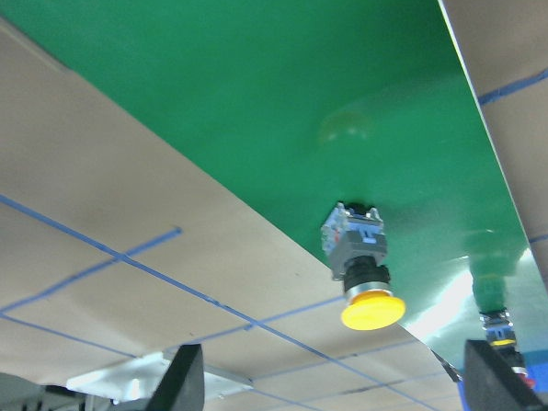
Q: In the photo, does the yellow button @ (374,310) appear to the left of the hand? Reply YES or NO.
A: NO.
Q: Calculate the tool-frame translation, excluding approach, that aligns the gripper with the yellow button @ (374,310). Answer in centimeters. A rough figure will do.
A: 3 cm to the right, 2 cm down.
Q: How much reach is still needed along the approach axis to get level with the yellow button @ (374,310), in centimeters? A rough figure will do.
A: 10 cm.
